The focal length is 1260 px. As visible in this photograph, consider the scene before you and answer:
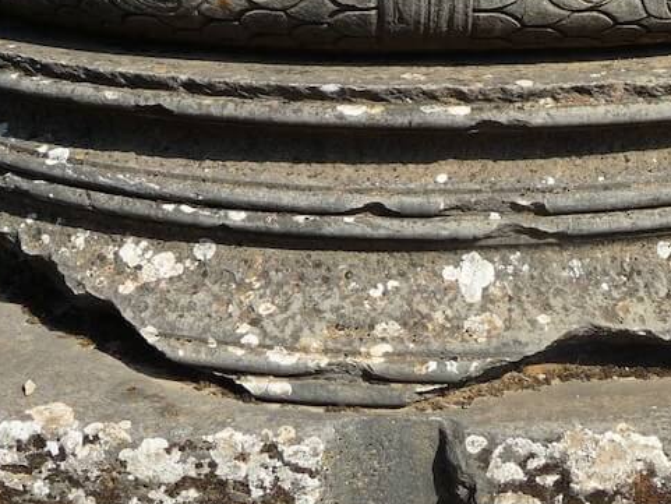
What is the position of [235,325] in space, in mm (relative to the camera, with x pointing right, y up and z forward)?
(-146, -107, 1859)

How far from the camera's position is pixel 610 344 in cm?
187

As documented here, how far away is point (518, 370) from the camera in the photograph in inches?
73.9

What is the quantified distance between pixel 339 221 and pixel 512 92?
1.01 ft

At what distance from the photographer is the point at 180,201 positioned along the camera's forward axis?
1.87 m

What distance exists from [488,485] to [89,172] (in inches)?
29.3

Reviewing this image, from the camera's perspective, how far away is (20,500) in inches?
70.9

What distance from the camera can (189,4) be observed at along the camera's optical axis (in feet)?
5.91

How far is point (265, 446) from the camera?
175 centimetres

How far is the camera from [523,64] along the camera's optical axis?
1839mm

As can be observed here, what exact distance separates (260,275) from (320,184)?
163 millimetres

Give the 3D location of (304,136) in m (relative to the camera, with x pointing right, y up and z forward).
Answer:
(-0.04, 0.17, 1.84)

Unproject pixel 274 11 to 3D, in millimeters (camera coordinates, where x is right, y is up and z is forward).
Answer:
(-88, 342, 1777)

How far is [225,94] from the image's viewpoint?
5.97ft

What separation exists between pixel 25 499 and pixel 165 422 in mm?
222

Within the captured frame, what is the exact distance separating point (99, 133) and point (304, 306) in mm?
420

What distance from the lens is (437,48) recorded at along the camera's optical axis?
1.82 meters

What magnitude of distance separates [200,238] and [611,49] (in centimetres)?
68
